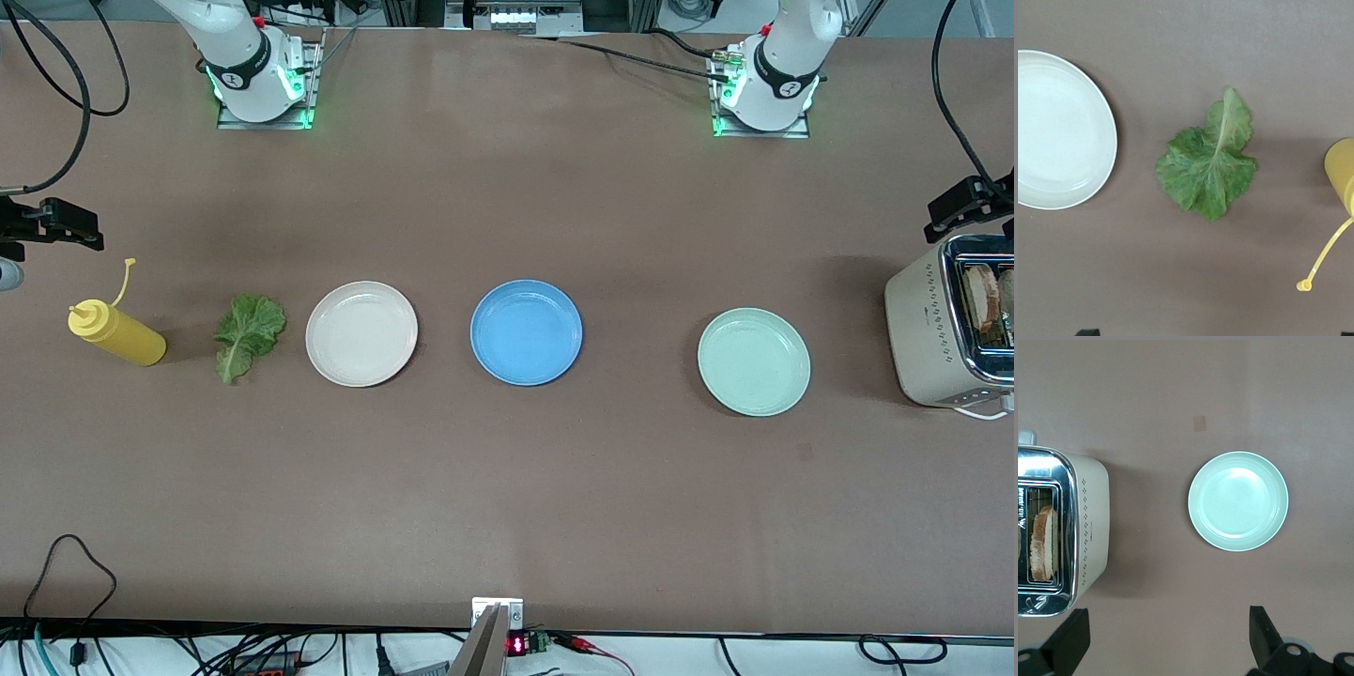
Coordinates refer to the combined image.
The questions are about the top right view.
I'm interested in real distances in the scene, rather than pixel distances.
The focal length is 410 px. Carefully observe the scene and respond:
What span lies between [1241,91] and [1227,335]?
359 millimetres

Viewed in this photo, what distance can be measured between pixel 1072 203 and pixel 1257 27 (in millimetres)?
325

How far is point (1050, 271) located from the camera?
620mm

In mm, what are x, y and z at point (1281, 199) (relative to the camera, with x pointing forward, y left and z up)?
(533, -127, -41)

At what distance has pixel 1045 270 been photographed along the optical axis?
621mm

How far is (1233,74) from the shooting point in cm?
50.5

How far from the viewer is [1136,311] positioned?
61.3 centimetres

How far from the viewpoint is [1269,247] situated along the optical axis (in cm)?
55.2

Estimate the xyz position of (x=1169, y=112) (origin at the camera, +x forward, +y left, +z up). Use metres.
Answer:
(0.532, 0.019, 0.069)

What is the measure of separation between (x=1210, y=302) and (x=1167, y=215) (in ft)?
0.482

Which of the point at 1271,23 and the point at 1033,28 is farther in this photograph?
the point at 1033,28

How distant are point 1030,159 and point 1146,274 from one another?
0.721 ft

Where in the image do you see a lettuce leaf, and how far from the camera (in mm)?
[1209,162], 518 mm

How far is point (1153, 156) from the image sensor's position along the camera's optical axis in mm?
550

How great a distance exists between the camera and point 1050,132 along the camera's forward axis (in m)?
0.561

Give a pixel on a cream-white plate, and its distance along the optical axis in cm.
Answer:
(1036, 129), 56.3 cm

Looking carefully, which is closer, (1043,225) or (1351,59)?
(1351,59)

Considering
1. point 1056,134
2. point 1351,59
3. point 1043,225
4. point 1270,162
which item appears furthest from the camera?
point 1043,225

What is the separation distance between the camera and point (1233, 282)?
575mm
